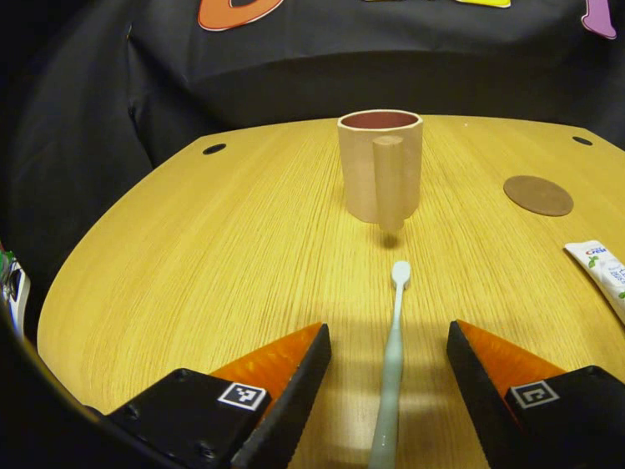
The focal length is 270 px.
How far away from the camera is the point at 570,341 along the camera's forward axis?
0.102 meters

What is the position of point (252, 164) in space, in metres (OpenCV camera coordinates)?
(-0.100, -0.120, 0.404)

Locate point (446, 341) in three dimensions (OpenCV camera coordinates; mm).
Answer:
(78, 79, 140)

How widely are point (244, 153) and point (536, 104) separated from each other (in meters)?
0.659

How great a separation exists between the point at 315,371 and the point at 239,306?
97 millimetres

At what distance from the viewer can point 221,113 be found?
1.999 feet

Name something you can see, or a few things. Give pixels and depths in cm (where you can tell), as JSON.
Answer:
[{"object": "toothpaste", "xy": [621, 298]}, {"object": "toothbrush", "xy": [390, 382], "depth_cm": 12.5}, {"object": "cup", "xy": [380, 165], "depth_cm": 17.6}, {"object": "wooden desktop", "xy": [194, 265], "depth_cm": 24.3}, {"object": "round brown coaster", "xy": [538, 195], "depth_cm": 21.8}]

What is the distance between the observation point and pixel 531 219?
19.6 cm

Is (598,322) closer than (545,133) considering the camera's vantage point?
Yes

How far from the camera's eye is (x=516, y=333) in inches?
4.95

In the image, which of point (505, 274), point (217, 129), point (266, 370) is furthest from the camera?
point (217, 129)

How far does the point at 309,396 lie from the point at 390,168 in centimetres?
16.6

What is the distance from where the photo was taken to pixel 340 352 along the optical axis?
0.154m

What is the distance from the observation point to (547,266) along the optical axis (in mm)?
153

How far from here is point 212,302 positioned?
0.204 m

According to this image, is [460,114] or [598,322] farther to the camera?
[460,114]

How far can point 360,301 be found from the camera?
180 mm

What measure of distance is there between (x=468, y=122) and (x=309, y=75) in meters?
0.367
